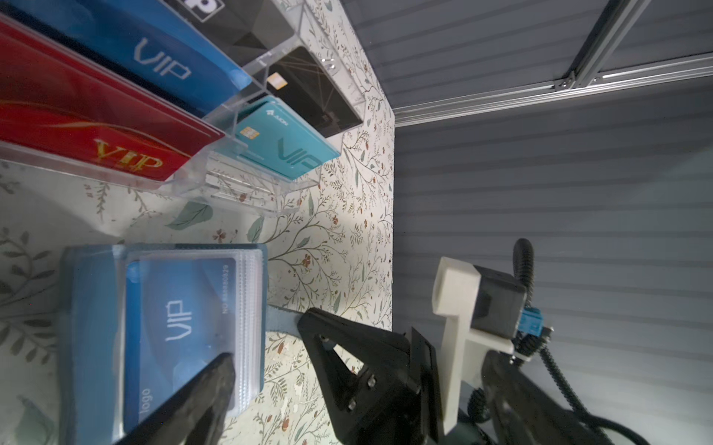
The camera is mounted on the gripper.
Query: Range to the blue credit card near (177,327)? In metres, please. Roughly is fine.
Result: Roughly 0.14 metres.
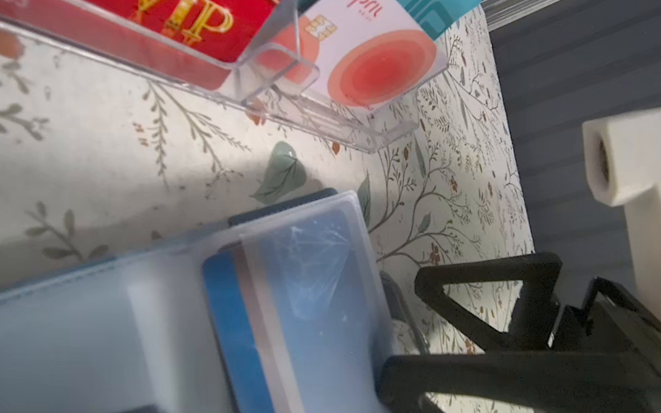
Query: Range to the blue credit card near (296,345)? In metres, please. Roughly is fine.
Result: Roughly 0.12 metres.
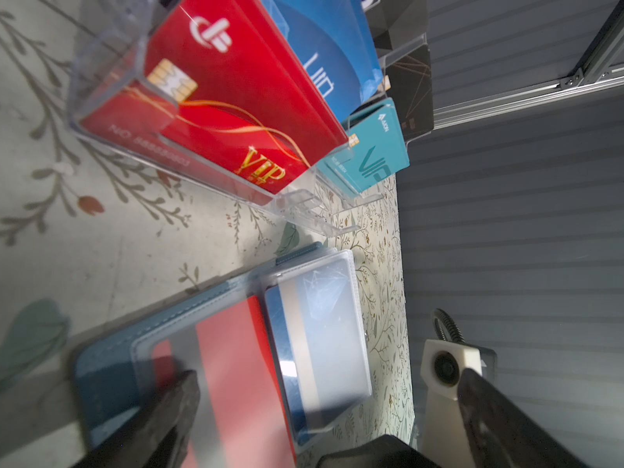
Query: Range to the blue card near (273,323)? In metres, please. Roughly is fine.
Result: Roughly 0.13 metres.
